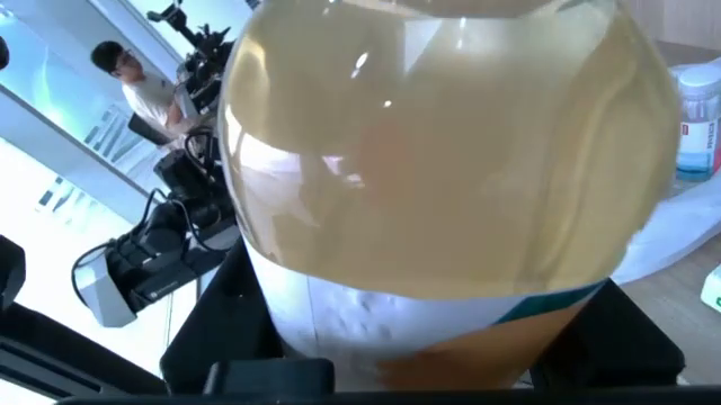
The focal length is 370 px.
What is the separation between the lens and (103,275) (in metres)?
0.551

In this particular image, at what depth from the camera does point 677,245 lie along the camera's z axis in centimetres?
42.9

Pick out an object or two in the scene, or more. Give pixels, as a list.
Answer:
- bottle (441, 168)

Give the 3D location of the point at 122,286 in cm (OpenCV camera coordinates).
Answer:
(-36.9, 13.1, 56.5)

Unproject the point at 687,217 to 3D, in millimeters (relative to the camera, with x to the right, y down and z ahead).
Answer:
(373, 18, 415)

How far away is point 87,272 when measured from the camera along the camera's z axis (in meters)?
0.558

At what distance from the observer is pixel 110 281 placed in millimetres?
555

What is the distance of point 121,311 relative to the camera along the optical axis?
1.870 feet

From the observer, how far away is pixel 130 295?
22.47 inches

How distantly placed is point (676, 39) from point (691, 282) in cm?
45.7

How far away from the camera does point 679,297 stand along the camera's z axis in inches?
16.85

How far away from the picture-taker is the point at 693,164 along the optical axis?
0.435 meters
